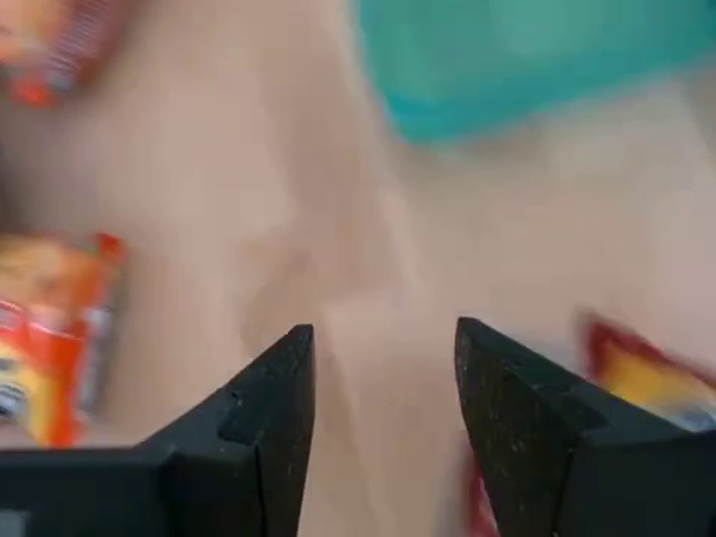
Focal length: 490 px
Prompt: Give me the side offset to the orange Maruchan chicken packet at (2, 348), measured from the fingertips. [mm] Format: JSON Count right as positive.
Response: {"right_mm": -186}

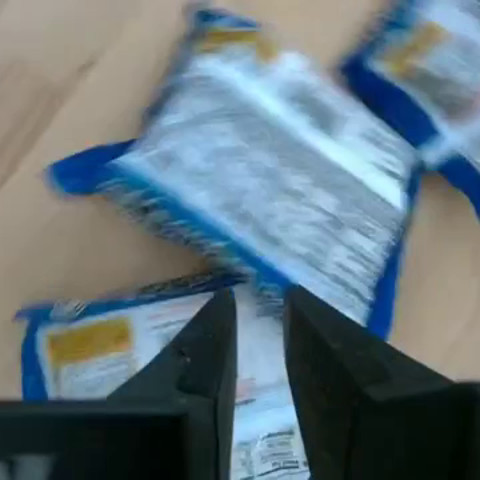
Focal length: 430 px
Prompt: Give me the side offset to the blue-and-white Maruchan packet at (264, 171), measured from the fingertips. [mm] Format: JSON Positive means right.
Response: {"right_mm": 11}

